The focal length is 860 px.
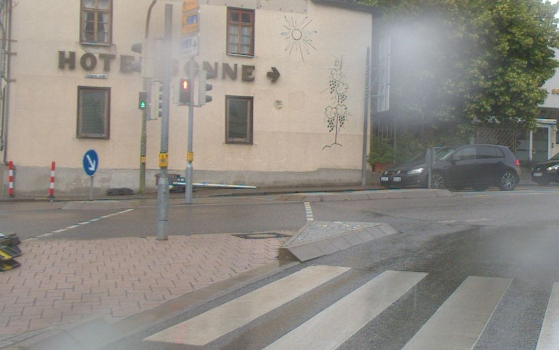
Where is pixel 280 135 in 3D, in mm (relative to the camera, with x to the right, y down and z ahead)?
(44, -1379, 31836)

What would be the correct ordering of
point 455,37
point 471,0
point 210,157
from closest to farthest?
point 210,157 < point 455,37 < point 471,0

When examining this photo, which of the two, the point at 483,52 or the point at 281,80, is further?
the point at 483,52

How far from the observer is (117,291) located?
8423 millimetres

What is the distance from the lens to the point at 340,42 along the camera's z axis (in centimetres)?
3267

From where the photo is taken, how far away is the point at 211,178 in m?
30.9

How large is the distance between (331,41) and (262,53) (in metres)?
2.81

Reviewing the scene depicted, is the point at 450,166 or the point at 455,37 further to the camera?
the point at 455,37

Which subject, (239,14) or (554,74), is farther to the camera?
(554,74)

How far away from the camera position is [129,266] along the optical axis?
10.1 m

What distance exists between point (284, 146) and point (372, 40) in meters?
6.63

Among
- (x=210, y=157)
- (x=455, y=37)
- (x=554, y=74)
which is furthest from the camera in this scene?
(x=554, y=74)

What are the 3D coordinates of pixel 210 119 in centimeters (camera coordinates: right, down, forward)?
(-241, -189, 3093)

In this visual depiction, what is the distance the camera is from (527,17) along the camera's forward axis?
116ft

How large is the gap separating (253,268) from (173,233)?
4299 millimetres

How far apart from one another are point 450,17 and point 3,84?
56.0 ft

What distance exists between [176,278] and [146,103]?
20.2 m

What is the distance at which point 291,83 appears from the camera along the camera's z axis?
3203cm

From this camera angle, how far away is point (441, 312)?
7.41 meters

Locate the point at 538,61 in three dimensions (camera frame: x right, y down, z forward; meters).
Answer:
(11.10, -4.63, 35.93)

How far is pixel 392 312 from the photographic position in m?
7.61

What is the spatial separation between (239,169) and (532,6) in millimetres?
16161

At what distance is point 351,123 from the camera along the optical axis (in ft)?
108
